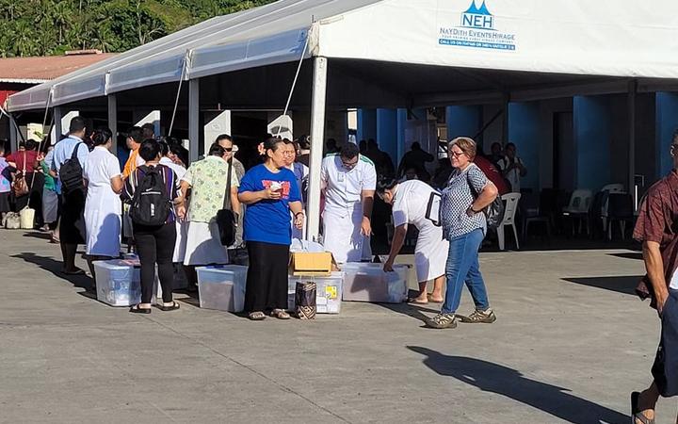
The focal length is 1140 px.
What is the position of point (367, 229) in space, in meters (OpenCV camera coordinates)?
(0.29, 0.18, 11.56)

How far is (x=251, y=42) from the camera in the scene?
1201cm

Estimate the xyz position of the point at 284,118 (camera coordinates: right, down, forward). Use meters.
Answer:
(-0.59, -1.02, 12.47)

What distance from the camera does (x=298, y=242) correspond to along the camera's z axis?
36.2 ft

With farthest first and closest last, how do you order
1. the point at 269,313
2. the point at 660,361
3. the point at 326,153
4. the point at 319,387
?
the point at 326,153 → the point at 269,313 → the point at 319,387 → the point at 660,361

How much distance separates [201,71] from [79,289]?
283 centimetres

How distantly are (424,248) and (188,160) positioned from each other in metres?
4.80

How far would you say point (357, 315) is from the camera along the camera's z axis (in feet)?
34.7

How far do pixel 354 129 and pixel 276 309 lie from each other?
1916 cm

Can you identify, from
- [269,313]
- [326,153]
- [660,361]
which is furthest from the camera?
[326,153]

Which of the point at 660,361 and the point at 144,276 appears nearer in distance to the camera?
the point at 660,361

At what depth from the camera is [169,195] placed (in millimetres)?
10438

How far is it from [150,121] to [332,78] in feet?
12.0

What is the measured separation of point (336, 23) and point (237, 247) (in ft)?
8.41

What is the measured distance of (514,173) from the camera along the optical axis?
18297mm

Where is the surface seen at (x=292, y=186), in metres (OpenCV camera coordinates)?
(-0.42, -0.23, 10.20)

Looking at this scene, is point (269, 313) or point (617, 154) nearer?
point (269, 313)

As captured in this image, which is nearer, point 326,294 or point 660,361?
point 660,361

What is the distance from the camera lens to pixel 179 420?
21.2ft

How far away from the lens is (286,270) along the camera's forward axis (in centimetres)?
1014

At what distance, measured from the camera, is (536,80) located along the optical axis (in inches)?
728

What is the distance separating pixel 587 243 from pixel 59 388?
12257 mm

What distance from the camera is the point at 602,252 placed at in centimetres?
1652
